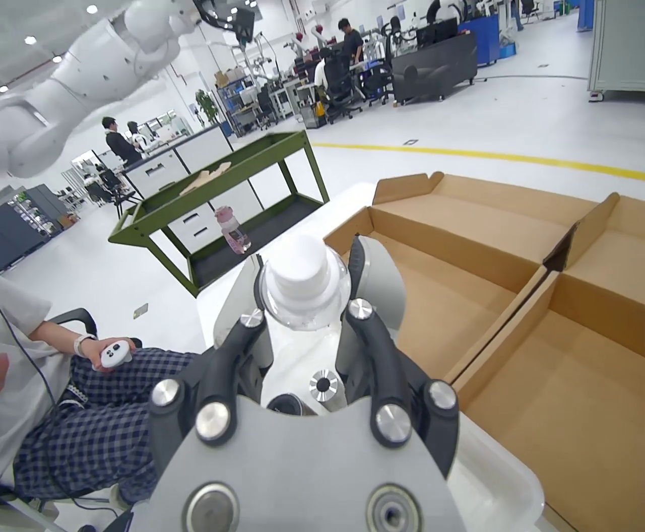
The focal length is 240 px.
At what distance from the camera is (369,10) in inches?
169.10

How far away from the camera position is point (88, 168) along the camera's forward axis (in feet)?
16.072

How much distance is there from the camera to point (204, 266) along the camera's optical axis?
112.4 centimetres

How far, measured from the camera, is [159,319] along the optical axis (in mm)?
1650

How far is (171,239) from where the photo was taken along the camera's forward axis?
3.604ft

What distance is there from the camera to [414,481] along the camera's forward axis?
0.156 feet

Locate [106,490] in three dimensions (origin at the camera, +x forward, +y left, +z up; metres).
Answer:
(0.586, 0.562, -0.643)

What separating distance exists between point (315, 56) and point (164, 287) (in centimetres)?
458.9

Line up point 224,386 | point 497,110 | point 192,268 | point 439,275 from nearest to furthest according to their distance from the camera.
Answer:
1. point 224,386
2. point 439,275
3. point 192,268
4. point 497,110

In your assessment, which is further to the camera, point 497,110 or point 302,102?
point 302,102

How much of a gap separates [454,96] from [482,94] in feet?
1.208

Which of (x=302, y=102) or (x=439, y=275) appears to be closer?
(x=439, y=275)

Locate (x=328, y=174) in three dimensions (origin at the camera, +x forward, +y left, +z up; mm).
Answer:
(2563, -163, 878)

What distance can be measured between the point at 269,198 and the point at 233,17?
7.310 ft

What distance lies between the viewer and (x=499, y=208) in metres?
0.467

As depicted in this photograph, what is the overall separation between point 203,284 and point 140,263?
202.3 cm

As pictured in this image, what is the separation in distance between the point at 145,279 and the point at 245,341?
2.608m

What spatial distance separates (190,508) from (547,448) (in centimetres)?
33.2

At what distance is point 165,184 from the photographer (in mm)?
1584

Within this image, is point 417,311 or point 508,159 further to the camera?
point 508,159

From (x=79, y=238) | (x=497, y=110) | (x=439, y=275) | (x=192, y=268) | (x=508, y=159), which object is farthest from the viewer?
(x=79, y=238)

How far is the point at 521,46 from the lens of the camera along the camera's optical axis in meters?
3.543

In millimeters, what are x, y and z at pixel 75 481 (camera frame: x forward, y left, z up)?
(435, 491, -470)
